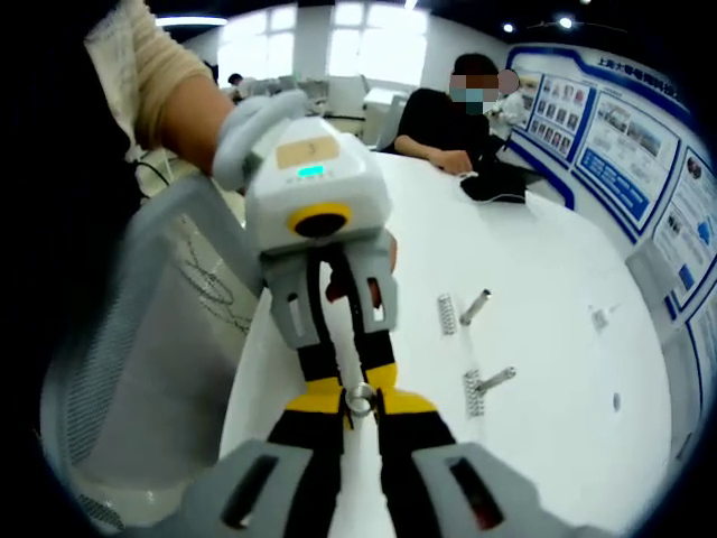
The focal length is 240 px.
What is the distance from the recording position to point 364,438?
0.590 ft

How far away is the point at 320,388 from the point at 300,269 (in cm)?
7.3

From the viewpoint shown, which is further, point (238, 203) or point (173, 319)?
point (238, 203)

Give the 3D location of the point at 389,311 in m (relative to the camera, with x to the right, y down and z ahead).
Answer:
(0.016, 0.020, 0.142)

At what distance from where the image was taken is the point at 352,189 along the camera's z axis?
0.277ft

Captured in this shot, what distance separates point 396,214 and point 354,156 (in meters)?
0.335

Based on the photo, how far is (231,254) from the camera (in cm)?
25.1

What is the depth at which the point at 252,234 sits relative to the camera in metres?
0.100

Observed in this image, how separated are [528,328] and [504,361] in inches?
3.04

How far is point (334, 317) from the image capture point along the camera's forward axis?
262mm

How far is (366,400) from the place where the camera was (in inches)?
4.66

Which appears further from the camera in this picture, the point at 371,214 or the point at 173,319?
the point at 173,319

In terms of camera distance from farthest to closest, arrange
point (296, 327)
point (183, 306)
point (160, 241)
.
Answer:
point (183, 306), point (160, 241), point (296, 327)

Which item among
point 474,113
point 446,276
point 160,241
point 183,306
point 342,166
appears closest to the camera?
point 342,166

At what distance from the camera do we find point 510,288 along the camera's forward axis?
319 millimetres

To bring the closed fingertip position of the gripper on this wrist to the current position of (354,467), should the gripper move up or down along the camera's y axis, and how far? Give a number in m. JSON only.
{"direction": "down", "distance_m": 0.107}

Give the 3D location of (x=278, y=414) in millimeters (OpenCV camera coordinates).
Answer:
(-79, 128, 185)

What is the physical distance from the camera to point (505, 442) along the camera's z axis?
6.83 inches

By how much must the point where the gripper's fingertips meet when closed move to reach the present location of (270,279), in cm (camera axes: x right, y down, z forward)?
(-6.0, -6.1, 1.1)

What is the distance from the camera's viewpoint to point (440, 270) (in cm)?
32.6

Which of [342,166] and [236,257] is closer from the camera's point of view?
[342,166]

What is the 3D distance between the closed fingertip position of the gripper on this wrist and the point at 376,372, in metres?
0.012

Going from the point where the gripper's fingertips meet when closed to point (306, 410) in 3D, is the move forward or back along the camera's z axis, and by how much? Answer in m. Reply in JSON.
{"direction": "back", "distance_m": 0.048}

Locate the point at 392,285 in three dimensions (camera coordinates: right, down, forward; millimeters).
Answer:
(19, 4, 145)

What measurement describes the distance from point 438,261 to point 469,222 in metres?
0.155

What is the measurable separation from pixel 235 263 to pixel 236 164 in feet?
0.684

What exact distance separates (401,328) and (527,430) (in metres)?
0.205
